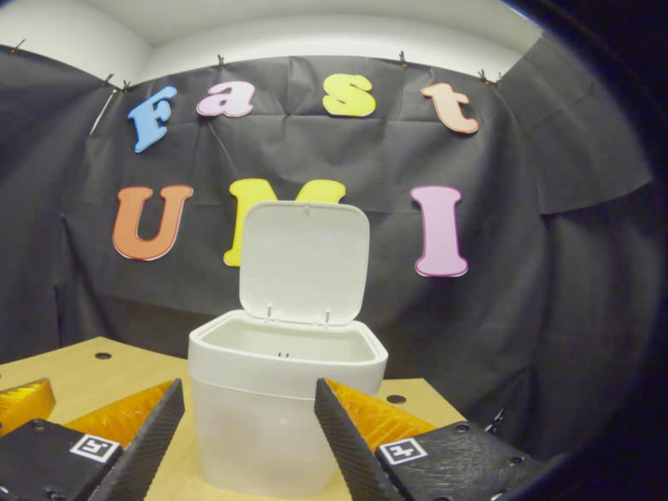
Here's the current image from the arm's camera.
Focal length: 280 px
How far does the camera sit from point column 130, row 441, in millimetres?
Approximately 55 mm.
How far into the scene is point column 455, row 189, counting from the camera, in millimetres?
Approximately 791 mm.
Looking at this photo, would you say point column 376, row 100 is nearer to the camera than point column 356, row 414?
No.
Is point column 246, row 157 less than 500 mm out from the lens?
No.
Could you estimate how far point column 418, row 131 is from the camera, in millimetres?
Approximately 836 mm.
